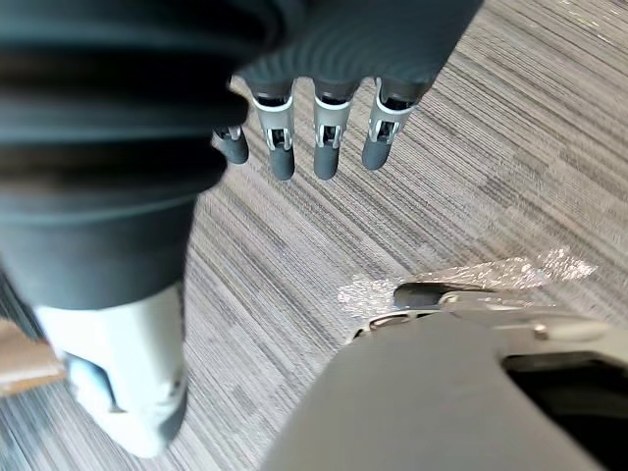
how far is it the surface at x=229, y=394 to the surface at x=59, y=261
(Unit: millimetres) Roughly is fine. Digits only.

694

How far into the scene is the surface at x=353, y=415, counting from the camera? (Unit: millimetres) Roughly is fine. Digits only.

112

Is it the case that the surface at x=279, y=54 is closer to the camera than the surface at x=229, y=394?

Yes.

